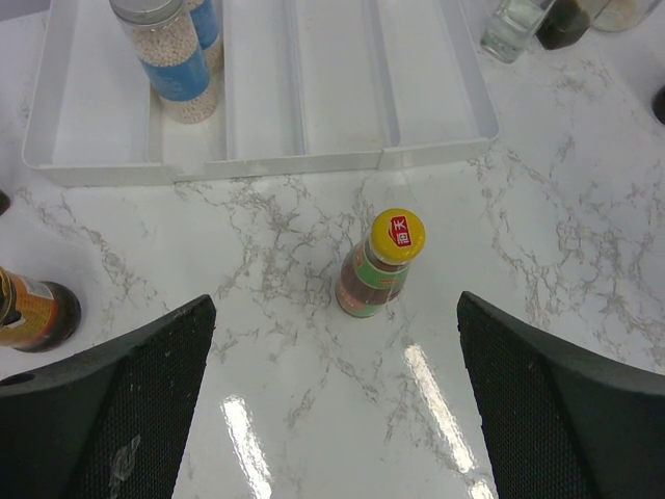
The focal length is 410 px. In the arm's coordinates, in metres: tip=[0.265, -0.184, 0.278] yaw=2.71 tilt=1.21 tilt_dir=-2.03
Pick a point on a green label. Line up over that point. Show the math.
Green label: at (379, 280)
Where the gripper would land: (320, 358)
Gap right in the image ≈ 0.038 m
Gap up in the image ≈ 0.040 m
Image right, in the arm's axes = (cos(yaw), sin(yaw)) = (cos(2.71), sin(2.71)) = (-0.908, 0.418)
Image up, in the arm's axes = (-sin(yaw), cos(yaw)) = (-0.418, -0.908)
Move = gap right × image right + gap up × image up = 0.038 × (-0.908, 0.418) + 0.040 × (-0.418, -0.908) = (-0.051, -0.020) m
Target = tip + move = (0.265, -0.184) + (-0.051, -0.020) = (0.214, -0.204) m
Length of the move = √((-0.051)² + (-0.020)²) = 0.055 m
Lined up to begin with (within 0.02 m)? 0.055 ≥ 0.02, so no
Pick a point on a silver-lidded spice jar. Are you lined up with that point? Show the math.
Silver-lidded spice jar: at (158, 26)
Where the gripper would land: (320, 358)
Gap right in the image ≈ -0.138 m
Gap up in the image ≈ 0.255 m
Image right, in the arm's axes = (cos(yaw), sin(yaw)) = (cos(2.71), sin(2.71)) = (-0.908, 0.418)
Image up, in the arm's axes = (-sin(yaw), cos(yaw)) = (-0.418, -0.908)
Move = gap right × image right + gap up × image up = -0.138 × (-0.908, 0.418) + 0.255 × (-0.418, -0.908) = (0.019, -0.289) m
Target = tip + move = (0.265, -0.184) + (0.019, -0.289) = (0.284, -0.473) m
Length of the move = √(0.019² + (-0.289)²) = 0.290 m
Lined up (within 0.02 m)? 0.290 ≥ 0.02, so no
